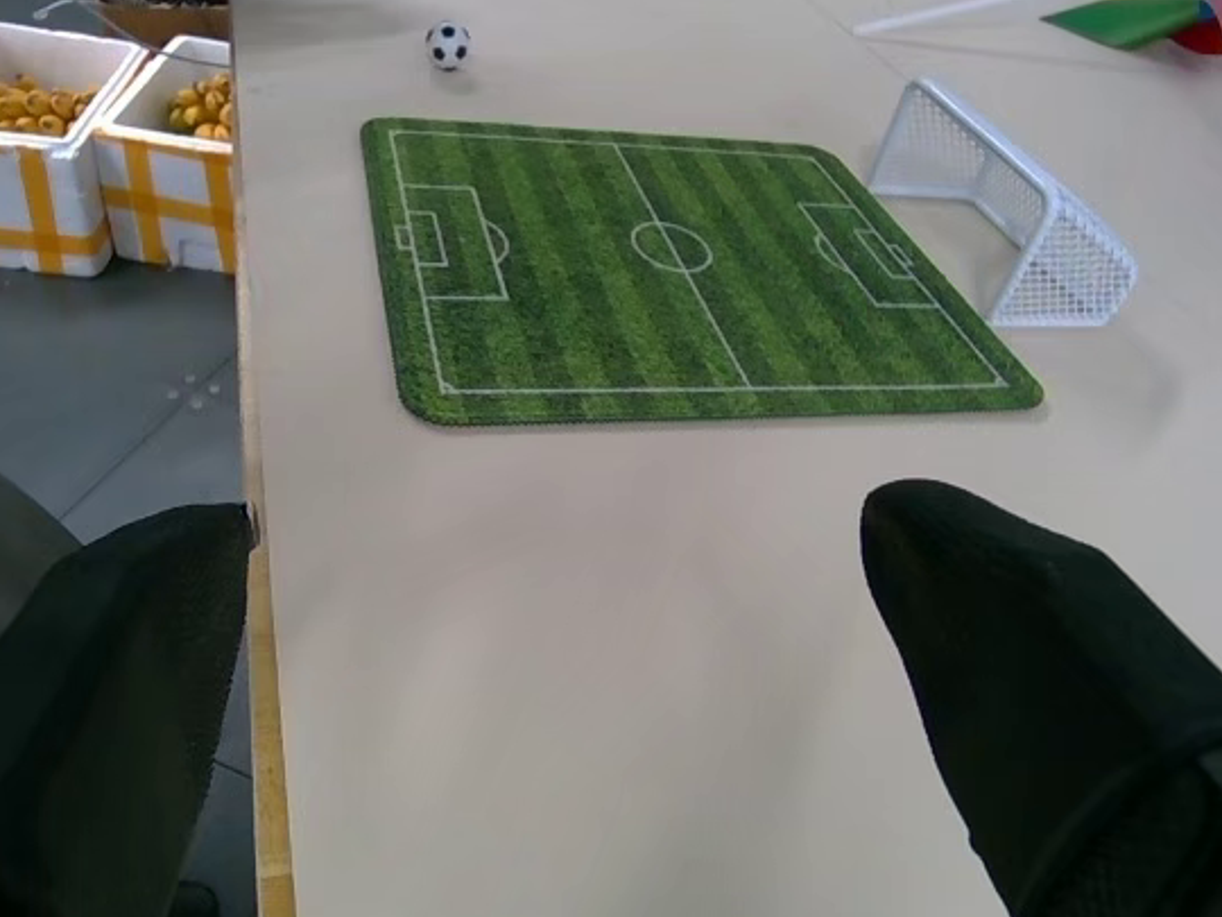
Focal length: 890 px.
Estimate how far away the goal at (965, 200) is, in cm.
38.4
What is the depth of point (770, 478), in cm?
26.8
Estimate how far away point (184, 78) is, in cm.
153.2
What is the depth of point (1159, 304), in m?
0.39
